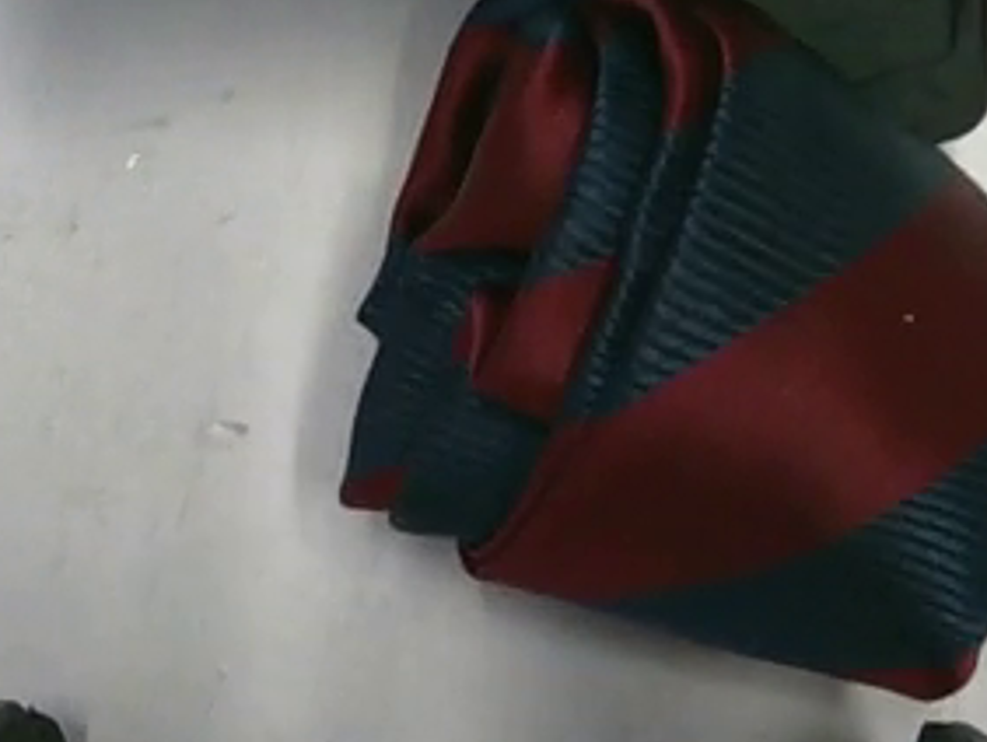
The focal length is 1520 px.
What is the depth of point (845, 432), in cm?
13.6
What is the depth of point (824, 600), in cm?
14.2
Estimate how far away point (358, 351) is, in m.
0.170
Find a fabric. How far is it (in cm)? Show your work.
Location: (705, 400)
Edge pixels: (637, 620), (801, 49)
Size in pixels = √((801 − 637)² + (620 − 49)²) = 594 px
Real size ≈ 5.5 cm
Distance from the camera = focal length × real size ÷ size in pixels = 1520 × 5.5 ÷ 594 = 14.1 cm
